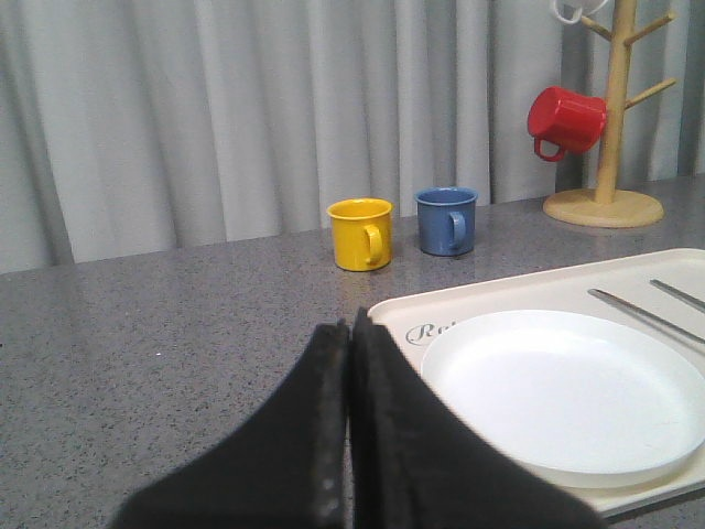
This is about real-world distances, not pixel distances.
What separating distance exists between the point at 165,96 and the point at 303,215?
245 mm

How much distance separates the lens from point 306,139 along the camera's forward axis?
766 millimetres

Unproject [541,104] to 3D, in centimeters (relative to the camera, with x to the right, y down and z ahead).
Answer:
(25.3, -18.3, 73.1)

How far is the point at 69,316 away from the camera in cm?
57.8

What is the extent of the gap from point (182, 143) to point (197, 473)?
2.351 ft

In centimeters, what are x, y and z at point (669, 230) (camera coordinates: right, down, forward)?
(39.8, -1.1, 68.7)

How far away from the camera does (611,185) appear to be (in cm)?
75.9

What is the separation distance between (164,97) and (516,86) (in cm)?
50.0

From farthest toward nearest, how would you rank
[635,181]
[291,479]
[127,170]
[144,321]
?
[635,181] → [127,170] → [144,321] → [291,479]

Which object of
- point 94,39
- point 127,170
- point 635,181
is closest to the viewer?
point 94,39

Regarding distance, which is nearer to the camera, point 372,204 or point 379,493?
point 379,493

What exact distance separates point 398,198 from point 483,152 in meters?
0.146

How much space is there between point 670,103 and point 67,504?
92.9cm

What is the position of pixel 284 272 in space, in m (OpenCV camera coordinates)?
(-0.082, 0.039, 0.648)

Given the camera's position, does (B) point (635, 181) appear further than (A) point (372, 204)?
Yes

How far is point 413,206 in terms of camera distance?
2.697 feet

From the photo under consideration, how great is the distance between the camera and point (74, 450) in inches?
14.74

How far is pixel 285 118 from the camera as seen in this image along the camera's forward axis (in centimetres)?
75.0

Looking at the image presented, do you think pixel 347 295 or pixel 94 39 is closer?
pixel 347 295

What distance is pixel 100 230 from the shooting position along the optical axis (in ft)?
2.378

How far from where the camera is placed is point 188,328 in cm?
53.1

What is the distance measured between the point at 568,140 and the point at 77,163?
632 millimetres

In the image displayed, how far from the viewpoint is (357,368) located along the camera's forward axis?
110mm
